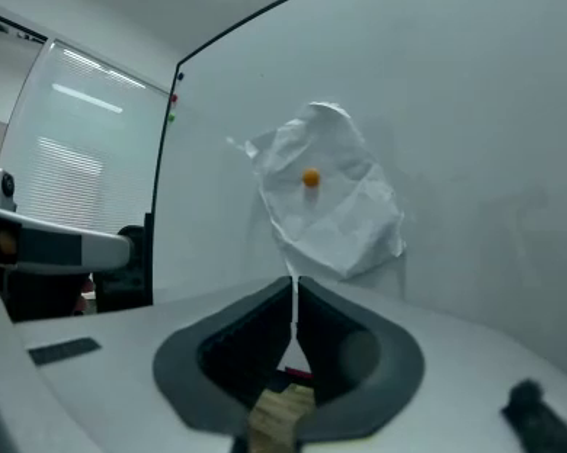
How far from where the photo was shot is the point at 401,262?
289 mm

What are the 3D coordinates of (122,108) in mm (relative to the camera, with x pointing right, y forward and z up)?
(-1450, 1508, 958)

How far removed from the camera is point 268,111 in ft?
1.35

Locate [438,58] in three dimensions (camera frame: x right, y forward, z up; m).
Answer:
(0.254, 0.237, 0.256)

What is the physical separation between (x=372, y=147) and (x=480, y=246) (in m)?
0.21

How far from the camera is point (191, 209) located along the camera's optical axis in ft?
1.75

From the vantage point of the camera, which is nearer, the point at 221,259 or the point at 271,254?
the point at 271,254

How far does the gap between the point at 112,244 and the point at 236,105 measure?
0.45m

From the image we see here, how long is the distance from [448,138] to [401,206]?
0.397 ft

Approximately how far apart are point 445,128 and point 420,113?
44mm

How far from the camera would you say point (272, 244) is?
0.40 m

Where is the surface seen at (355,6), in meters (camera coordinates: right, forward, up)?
(0.153, 0.299, 0.454)

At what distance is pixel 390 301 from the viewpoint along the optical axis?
29.8cm

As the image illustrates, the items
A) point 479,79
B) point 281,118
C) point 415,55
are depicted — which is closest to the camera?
point 479,79

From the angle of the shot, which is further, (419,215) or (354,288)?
(354,288)

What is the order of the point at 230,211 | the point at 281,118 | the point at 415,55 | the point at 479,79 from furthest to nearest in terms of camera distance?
the point at 230,211 > the point at 281,118 > the point at 415,55 > the point at 479,79

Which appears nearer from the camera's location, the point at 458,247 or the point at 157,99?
the point at 458,247

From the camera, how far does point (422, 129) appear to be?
0.27 metres

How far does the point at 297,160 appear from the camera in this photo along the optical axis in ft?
1.22

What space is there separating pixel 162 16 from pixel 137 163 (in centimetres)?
168.9

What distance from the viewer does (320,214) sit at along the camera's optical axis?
0.35 m

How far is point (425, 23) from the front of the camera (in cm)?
23.6

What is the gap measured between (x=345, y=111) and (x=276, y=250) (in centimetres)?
27.1
